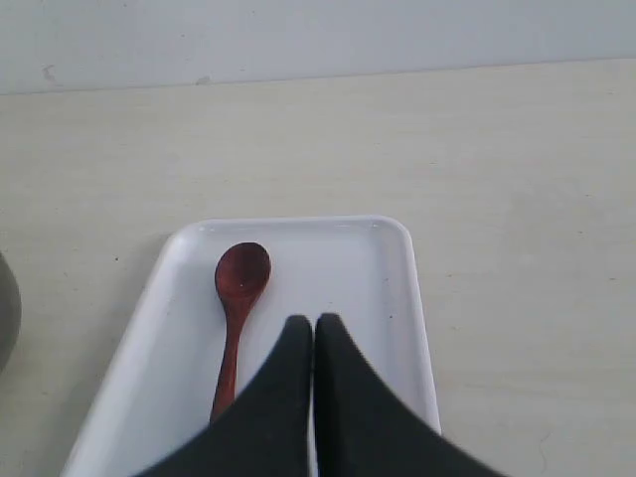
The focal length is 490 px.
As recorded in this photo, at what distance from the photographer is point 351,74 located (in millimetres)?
643

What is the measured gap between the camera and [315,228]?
401 millimetres

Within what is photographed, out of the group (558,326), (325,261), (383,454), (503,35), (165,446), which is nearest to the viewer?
(383,454)

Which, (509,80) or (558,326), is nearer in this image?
(558,326)

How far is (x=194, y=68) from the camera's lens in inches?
25.59

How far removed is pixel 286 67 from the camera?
2.108 feet

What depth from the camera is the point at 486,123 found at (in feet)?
1.693

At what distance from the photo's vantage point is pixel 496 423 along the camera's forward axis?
0.265 m

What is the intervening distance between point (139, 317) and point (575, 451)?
0.886 ft

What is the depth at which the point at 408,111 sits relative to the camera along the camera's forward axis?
554 millimetres

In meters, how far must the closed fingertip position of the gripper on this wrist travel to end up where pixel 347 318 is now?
0.213

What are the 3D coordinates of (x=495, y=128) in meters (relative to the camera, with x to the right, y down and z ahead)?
(0.184, -0.092, 0.507)

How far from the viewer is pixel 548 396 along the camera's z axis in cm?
27.5

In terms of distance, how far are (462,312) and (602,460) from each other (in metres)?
0.109

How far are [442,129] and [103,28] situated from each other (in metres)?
0.437

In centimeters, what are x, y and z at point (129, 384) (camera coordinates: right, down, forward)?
(-11.4, 10.1, 30.2)

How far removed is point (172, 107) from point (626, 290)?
51.8 cm

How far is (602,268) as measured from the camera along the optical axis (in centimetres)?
34.4

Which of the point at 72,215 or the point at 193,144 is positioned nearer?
the point at 72,215

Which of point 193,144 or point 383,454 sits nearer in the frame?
point 383,454

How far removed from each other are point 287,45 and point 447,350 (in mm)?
455

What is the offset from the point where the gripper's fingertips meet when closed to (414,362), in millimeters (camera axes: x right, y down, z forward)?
(60, 55, 176)

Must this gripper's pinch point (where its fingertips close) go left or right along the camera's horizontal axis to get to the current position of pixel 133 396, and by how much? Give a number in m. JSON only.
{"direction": "left", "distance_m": 0.109}

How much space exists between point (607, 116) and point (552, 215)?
0.187m

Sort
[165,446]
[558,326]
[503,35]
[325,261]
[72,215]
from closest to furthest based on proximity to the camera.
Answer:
1. [165,446]
2. [558,326]
3. [325,261]
4. [72,215]
5. [503,35]

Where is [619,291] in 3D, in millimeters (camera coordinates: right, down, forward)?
(200, 49, 327)

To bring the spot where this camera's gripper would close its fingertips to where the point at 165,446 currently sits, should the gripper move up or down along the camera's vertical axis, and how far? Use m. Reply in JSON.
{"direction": "down", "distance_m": 0.093}
